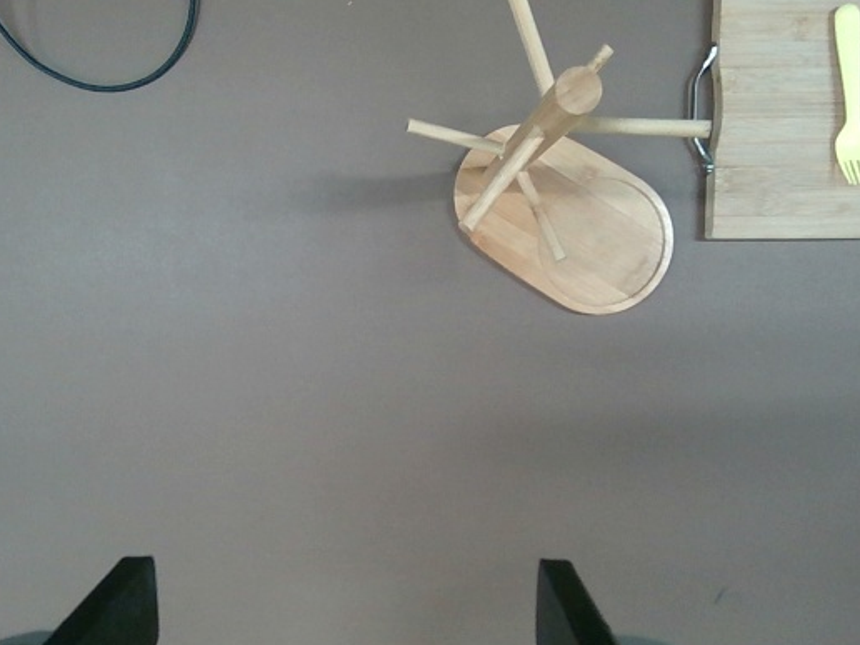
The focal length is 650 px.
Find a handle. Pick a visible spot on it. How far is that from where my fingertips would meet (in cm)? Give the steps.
Where the fingertips would meet: at (346, 596), depth: about 16.4 cm
Handle: at (845, 19), depth: about 57.3 cm
Forward = object depth - fingertip depth = 57.3 - 16.4 = 40.9 cm
Right of the fingertips: about 42.0 cm
Down from the fingertips: about -36.0 cm
Total distance = sqrt(forward^2 + right^2 + down^2) = sqrt(40.9^2 + 42.0^2 + (-36.0)^2) = 68.8 cm
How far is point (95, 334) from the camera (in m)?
0.64
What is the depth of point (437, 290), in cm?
62.8
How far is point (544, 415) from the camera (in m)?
0.64
